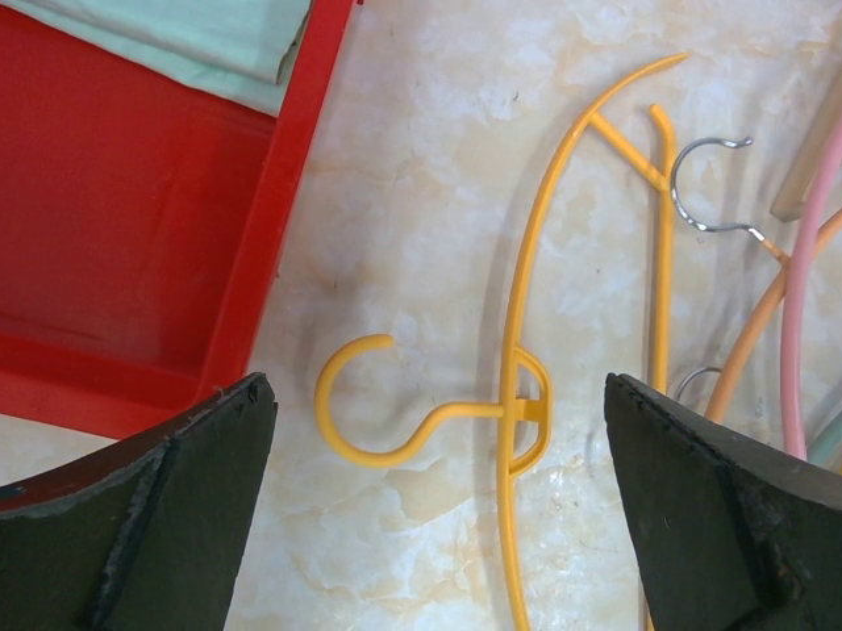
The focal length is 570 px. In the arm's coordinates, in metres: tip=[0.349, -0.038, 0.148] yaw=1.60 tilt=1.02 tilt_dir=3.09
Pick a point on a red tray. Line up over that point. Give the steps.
Red tray: pixel (86, 187)
Where the gripper would land: (400, 394)
Offset right in the image ≈ -0.148 m
Offset up in the image ≈ 0.093 m
Image right, in the arm's axes = (cos(yaw), sin(yaw)) = (cos(1.60), sin(1.60)) = (-0.029, 1.000)
Image up, in the arm's axes = (-sin(yaw), cos(yaw)) = (-1.000, -0.029)
Move = offset right · image right + offset up · image up = -0.148 · (-0.029, 1.000) + 0.093 · (-1.000, -0.029) = (-0.089, -0.151) m
Target = tip + move = (0.349, -0.038) + (-0.089, -0.151) = (0.260, -0.189) m
Length of the move = √((-0.089)² + (-0.151)²) = 0.175 m
Lined up to begin with (within 0.02 m)? 0.175 ≥ 0.02, so no
